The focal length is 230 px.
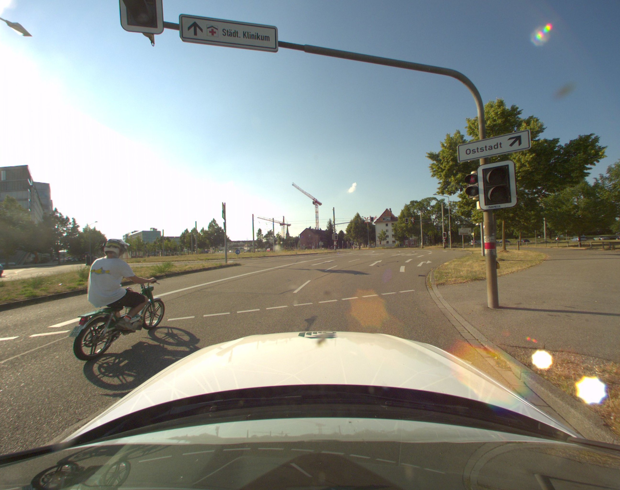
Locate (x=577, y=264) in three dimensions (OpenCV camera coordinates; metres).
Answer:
(12.01, 0.97, 10.59)

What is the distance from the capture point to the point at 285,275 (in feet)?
39.4

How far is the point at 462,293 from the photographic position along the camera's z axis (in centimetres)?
666

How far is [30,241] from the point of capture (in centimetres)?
4460

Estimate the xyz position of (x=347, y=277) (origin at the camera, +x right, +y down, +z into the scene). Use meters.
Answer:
(1.54, 1.53, 10.60)

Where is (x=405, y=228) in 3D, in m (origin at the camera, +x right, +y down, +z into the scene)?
(22.68, -3.75, 57.56)

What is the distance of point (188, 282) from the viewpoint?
10117 millimetres

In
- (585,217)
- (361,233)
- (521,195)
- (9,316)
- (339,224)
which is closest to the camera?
(9,316)

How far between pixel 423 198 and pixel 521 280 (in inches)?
2437

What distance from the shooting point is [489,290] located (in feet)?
22.2

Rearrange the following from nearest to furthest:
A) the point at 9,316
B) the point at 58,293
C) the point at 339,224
the point at 9,316, the point at 58,293, the point at 339,224

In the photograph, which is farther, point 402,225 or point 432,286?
point 402,225

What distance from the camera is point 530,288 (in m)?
6.58

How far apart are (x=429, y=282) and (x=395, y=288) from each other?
64.0 inches

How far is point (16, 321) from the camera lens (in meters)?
5.01

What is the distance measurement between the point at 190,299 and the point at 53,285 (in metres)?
7.05

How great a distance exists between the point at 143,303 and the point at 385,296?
5628mm

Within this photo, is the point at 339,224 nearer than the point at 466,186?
No

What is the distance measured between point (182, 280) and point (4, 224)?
59.6 meters

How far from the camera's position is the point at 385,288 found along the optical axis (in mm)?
7881

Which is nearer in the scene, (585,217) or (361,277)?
(361,277)

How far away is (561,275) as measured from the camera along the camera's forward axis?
843 cm

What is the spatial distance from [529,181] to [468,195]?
43.9 feet
